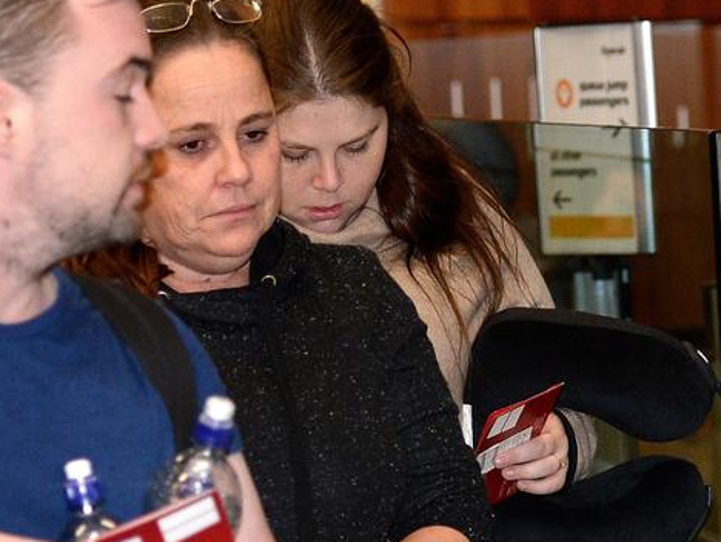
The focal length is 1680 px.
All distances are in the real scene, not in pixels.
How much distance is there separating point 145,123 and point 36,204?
14 cm

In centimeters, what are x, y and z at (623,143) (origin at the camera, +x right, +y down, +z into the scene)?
(58, -28, 372)

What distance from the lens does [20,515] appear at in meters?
1.53

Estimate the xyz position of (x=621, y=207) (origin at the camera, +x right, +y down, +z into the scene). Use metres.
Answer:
(0.60, -0.15, 3.84)

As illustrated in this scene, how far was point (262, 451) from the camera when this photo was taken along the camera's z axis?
2.01 meters

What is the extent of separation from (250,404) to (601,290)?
2035mm

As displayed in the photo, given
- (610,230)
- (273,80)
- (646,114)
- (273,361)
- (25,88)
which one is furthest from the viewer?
(646,114)

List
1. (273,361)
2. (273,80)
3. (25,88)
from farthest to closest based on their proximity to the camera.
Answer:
(273,80), (273,361), (25,88)

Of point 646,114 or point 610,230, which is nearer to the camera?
point 610,230

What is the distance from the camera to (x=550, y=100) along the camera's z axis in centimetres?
597

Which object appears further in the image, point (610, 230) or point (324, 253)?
point (610, 230)

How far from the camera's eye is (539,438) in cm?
243

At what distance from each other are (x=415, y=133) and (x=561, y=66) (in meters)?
3.41

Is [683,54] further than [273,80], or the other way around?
[683,54]

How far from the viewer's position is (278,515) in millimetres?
1991

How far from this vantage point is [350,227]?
8.39 ft

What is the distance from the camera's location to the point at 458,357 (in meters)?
2.53

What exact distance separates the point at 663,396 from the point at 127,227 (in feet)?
3.61

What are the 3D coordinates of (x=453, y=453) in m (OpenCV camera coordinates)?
(0.12, 0.23, 2.12)

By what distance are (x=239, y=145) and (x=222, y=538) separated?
74 cm

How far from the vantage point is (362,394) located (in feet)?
6.77

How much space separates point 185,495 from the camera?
1583 millimetres

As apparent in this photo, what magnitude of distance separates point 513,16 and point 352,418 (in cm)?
456
